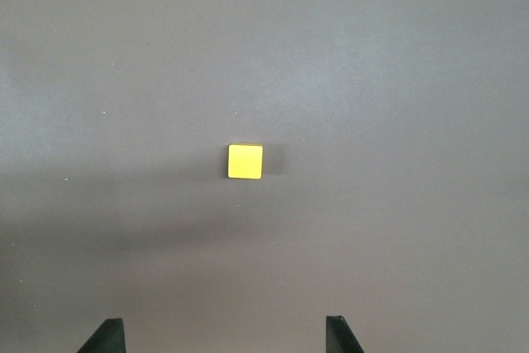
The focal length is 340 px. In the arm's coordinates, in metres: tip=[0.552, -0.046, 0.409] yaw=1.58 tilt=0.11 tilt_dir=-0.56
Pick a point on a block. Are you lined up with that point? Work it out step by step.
Block: at (246, 160)
Where the gripper would land: (254, 181)
Gap right in the image ~ -0.011 m
Gap up in the image ~ 0.038 m
Image right, in the arm's axes = (cos(yaw), sin(yaw)) = (cos(1.58), sin(1.58)) = (-0.009, 1.000)
Image up, in the arm's axes = (-sin(yaw), cos(yaw)) = (-1.000, -0.009)
Move = gap right * image right + gap up * image up = -0.011 * (-0.009, 1.000) + 0.038 * (-1.000, -0.009) = (-0.038, -0.011) m
Goal = tip + move = (0.552, -0.046) + (-0.038, -0.011) = (0.514, -0.057) m
Distance to move = sqrt((-0.038)**2 + (-0.011)**2) = 0.040 m
Lined up (within 0.02 m)? 0.040 >= 0.02, so no
